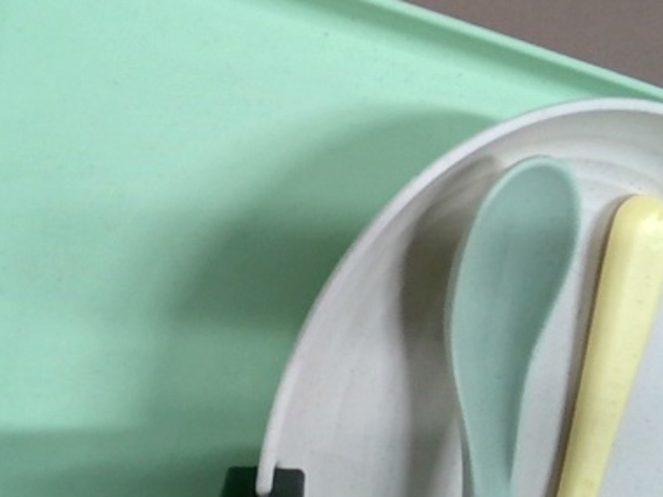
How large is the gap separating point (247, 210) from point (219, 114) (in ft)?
0.087

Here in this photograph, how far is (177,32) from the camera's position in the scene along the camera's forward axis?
17.2 cm

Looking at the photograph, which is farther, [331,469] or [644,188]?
[644,188]

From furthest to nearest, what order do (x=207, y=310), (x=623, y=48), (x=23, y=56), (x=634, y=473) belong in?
(x=623, y=48), (x=634, y=473), (x=207, y=310), (x=23, y=56)

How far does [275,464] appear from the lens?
5.49 inches

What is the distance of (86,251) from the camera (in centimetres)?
16.8

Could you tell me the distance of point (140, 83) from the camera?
0.170 metres

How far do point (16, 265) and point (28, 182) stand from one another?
0.066 ft

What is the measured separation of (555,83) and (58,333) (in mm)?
164

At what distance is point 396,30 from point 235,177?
2.44 inches

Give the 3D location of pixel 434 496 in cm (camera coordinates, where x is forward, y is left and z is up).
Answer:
(18.0, -2.8, -6.6)

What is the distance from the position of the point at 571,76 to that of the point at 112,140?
0.139 metres

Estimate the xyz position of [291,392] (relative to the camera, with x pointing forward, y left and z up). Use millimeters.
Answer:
(142, 9, -30)

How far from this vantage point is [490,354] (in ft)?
0.558

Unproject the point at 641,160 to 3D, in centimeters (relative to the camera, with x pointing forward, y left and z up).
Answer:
(18.8, -8.4, 2.4)

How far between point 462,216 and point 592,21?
0.102 meters

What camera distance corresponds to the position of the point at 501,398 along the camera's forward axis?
173 mm

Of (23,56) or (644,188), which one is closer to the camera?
(23,56)

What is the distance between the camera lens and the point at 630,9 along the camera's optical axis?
9.18 inches

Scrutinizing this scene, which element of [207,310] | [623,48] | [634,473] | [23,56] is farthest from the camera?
[623,48]

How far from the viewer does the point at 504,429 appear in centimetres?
17.4

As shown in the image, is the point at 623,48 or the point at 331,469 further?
the point at 623,48

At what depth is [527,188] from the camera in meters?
0.168
